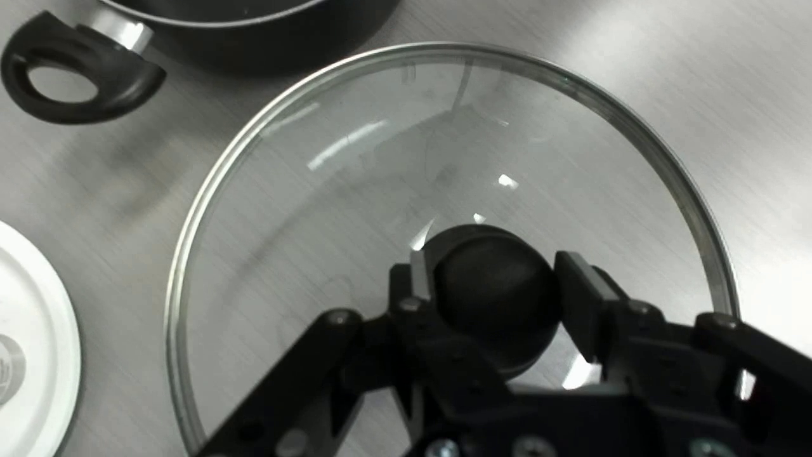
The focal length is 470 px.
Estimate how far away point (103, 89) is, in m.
0.25
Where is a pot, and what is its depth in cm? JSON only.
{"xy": [241, 37], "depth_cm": 26.1}
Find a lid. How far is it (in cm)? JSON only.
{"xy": [314, 227], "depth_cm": 34.6}
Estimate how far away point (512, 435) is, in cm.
7.5
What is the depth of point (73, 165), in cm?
35.9
